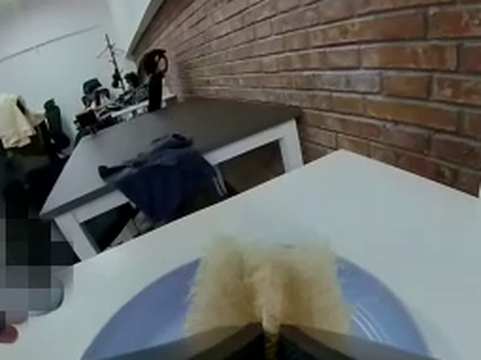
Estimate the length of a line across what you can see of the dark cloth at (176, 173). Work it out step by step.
Real size ≈ 23.3 cm
Opposite edges: (127, 197), (206, 160)
Size in pixels = sqrt((206 - 127)^2 + (197 - 160)^2) = 87 px
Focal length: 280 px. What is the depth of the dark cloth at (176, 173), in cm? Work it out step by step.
Depth = focal length * real size / size in pixels = 280 * 23.3 / 87 = 75.0 cm
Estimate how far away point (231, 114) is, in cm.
107.0
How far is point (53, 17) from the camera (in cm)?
356.1
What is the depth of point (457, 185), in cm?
53.0
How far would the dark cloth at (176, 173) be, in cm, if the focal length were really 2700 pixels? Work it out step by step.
Depth = focal length * real size / size in pixels = 2700 * 23.3 / 87 = 723.1 cm
